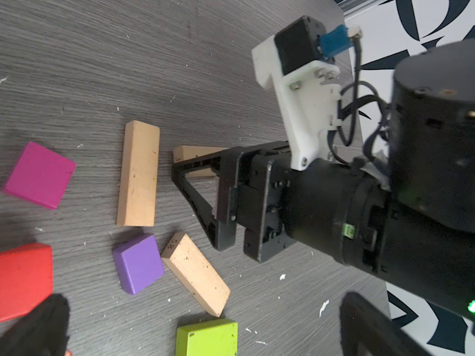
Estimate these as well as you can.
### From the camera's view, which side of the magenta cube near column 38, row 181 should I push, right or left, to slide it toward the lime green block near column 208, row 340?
Left

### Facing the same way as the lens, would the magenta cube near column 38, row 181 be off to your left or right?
Left

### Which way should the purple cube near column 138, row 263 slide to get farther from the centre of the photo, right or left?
Left

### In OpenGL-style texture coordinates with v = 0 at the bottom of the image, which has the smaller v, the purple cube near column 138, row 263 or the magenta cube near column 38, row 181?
The purple cube

